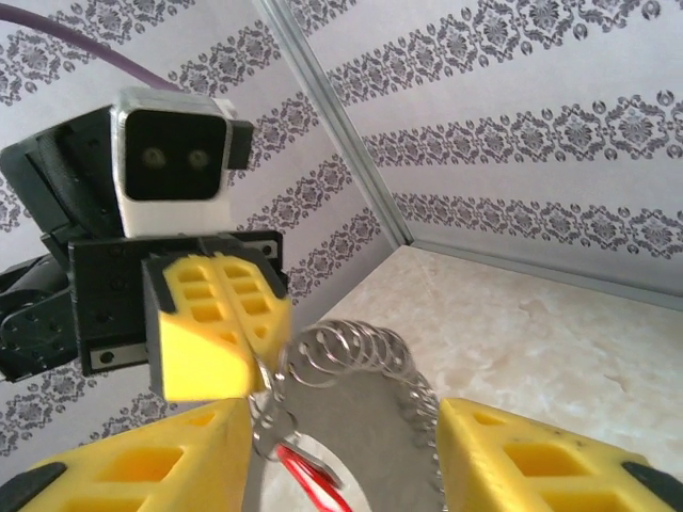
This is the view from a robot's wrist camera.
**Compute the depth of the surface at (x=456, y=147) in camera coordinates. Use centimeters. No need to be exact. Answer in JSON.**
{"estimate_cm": 64}

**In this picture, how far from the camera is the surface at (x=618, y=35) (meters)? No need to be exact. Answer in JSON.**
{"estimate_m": 0.37}

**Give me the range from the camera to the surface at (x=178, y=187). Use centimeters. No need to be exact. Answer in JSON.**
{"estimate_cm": 19}

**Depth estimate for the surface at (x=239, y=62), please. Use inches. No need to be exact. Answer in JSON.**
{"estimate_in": 29}

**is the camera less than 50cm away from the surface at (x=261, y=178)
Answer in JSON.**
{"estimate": false}

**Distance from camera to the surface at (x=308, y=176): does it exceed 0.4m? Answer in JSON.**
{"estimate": true}

